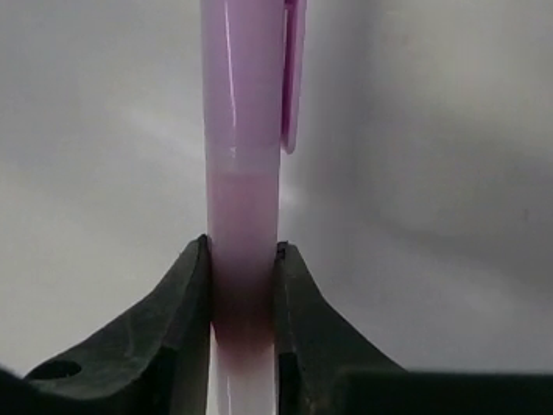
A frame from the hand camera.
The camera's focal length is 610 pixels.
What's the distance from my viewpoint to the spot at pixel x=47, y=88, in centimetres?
19.8 cm.
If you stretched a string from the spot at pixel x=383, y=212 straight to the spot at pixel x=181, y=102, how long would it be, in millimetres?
68 mm.
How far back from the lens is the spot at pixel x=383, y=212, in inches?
6.8 in.
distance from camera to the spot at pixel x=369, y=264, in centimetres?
18.0 cm.
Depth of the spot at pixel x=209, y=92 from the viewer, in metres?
0.113 m.
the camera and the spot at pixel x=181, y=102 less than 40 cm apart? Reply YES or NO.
YES.
